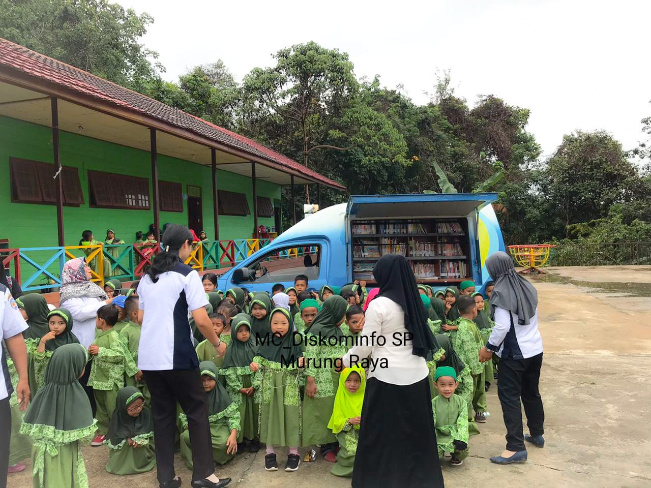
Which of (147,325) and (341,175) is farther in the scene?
(341,175)

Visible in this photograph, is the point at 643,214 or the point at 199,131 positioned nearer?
the point at 199,131

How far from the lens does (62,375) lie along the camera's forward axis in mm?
2848

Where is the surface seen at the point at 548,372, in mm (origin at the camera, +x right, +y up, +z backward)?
(2742, -1583, -5707)

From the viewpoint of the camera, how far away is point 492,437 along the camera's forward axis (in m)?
3.89

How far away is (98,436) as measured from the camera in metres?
3.92

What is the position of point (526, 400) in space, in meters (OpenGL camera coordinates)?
(1.60, -1.24, -3.68)

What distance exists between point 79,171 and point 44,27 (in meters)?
13.7

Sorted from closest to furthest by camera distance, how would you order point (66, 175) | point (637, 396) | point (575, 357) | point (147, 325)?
point (147, 325) → point (637, 396) → point (575, 357) → point (66, 175)

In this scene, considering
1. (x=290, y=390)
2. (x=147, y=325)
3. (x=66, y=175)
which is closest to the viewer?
(x=147, y=325)

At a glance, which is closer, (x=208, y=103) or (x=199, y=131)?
(x=199, y=131)

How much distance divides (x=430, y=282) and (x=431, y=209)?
1057 mm

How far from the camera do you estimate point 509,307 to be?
11.2 ft

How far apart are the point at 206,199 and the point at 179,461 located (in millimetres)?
12308

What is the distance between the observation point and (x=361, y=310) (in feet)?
12.7

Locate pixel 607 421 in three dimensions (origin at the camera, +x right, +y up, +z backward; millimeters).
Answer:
(2541, -1601, -4172)

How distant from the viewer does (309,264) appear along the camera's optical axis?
7.03m

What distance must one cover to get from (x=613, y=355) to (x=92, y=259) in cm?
837

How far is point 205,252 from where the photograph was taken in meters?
12.0

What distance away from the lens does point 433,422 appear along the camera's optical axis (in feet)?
9.39

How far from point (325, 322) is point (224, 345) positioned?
89 cm

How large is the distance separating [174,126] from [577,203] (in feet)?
78.1

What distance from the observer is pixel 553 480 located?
319 centimetres
